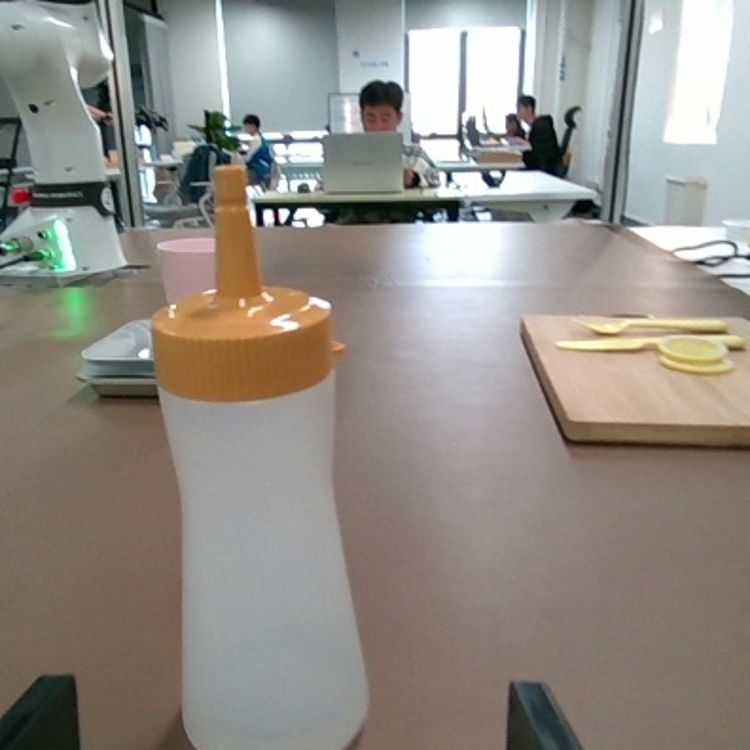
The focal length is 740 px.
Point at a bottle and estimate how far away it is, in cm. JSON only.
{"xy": [243, 349], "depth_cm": 19.8}
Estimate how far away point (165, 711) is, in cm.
28.2
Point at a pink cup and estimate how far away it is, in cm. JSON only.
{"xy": [184, 258], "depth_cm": 59.8}
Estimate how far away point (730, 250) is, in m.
1.310
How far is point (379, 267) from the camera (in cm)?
122.5
